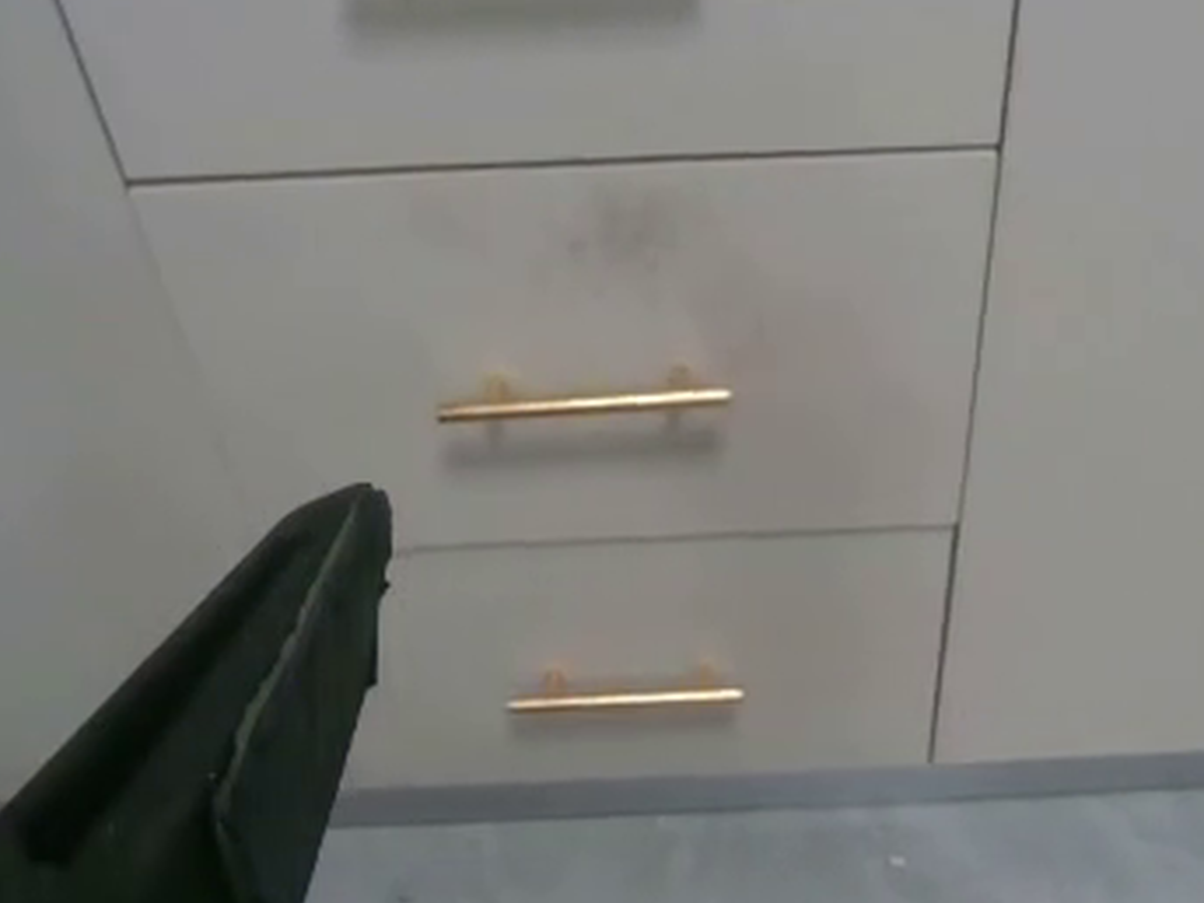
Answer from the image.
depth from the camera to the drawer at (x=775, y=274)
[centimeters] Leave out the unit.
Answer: 56.5
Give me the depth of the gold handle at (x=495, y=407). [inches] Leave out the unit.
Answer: 23.5
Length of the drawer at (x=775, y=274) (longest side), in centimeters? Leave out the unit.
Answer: 39.9
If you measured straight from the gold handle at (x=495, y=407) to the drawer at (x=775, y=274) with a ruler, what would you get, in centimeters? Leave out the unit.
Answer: 16.1
